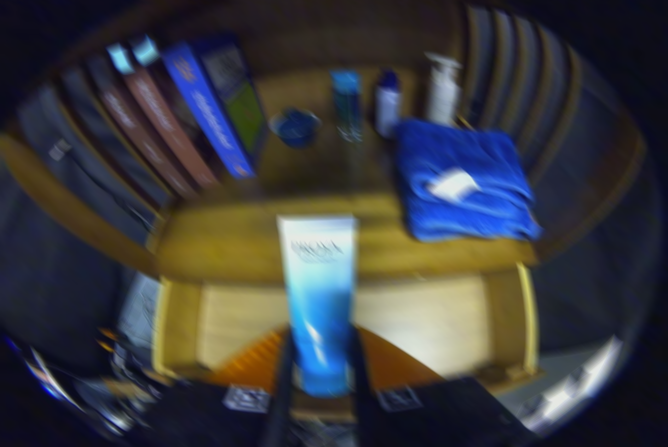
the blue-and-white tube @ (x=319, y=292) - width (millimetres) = 33
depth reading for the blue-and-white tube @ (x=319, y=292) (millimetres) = 114
